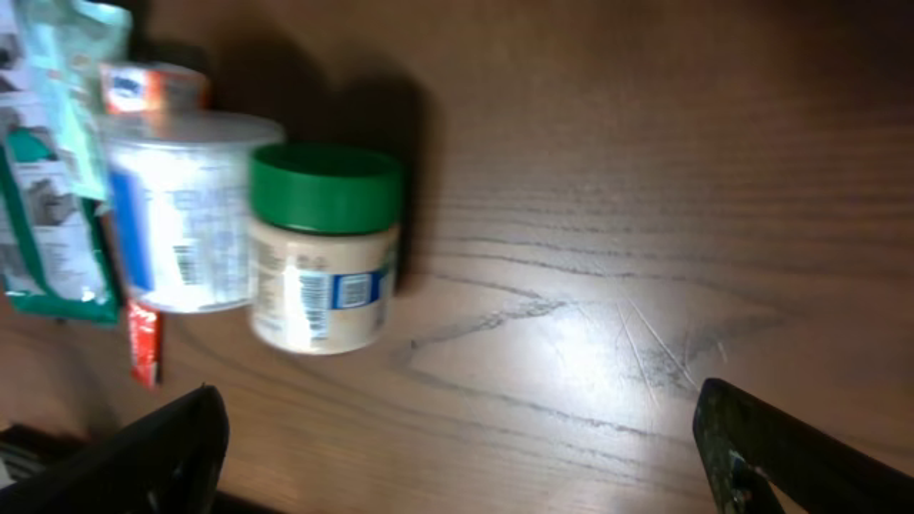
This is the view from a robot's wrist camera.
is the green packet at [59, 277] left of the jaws yes
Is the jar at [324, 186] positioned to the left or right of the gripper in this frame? left
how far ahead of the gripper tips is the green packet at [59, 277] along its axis ~24.7 cm
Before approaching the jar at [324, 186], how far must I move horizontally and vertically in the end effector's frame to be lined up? 4.9 cm left, 2.2 cm up
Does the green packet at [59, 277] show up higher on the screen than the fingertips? yes
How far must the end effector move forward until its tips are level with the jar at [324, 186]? ~9.9 cm
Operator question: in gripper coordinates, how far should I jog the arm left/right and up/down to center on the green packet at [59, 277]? 31.2 cm left, 9.5 cm down
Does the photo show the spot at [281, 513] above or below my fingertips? below
